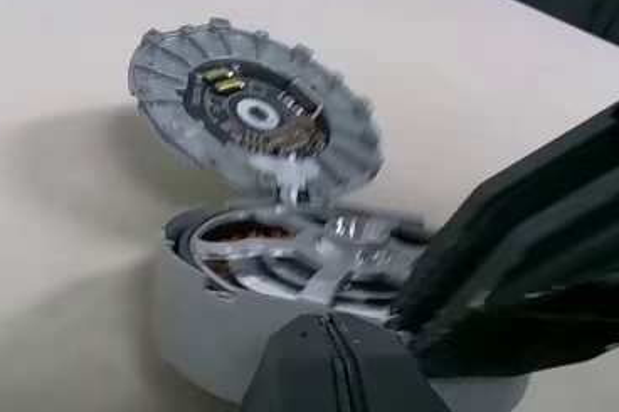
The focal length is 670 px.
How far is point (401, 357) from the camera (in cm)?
8.3
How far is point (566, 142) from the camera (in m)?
0.12
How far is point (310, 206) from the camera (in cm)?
18.9
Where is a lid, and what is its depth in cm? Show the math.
Position in the image: (244, 101)
Opposite edges: (144, 39), (370, 178)
Apparent size = sqrt((370 - 144)^2 + (178 - 39)^2) = 265 px
True size: about 8.9 cm
Depth = focal length * true size / apparent size = 670 * 8.9 / 265 = 22.5 cm
